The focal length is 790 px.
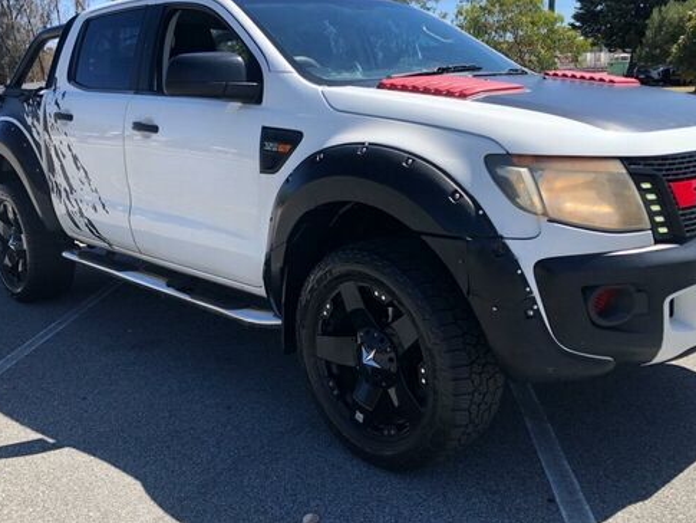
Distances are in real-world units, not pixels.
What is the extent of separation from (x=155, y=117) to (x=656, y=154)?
2352mm

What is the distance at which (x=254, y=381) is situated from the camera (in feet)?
13.0

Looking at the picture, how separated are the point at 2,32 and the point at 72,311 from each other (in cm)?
3384

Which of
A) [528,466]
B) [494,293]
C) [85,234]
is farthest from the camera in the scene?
[85,234]

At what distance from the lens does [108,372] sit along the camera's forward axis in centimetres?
416

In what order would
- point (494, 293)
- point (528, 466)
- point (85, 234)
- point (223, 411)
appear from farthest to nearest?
point (85, 234)
point (223, 411)
point (528, 466)
point (494, 293)

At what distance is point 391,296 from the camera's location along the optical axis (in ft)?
9.21

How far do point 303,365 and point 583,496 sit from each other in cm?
118

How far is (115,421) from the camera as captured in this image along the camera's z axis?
358cm

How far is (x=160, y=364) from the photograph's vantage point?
4.26 meters

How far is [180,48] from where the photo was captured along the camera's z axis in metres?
4.09

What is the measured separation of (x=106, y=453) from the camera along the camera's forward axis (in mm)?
3286

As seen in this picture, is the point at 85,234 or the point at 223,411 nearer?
the point at 223,411

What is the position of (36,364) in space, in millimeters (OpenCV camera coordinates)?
(-1677, 551, 4325)

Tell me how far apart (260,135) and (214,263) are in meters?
0.72

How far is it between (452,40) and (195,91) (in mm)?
1546

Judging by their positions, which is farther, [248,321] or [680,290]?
[248,321]

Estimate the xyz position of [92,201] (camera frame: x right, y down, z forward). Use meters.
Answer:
(-1.43, -0.34, 4.44)

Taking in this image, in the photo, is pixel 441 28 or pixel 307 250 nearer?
pixel 307 250

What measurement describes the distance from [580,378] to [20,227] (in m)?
3.96

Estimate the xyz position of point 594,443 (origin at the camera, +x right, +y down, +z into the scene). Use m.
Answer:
(1.00, 0.73, 3.18)

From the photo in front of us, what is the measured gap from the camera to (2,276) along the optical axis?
18.3ft

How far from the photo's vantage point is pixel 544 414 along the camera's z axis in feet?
11.4
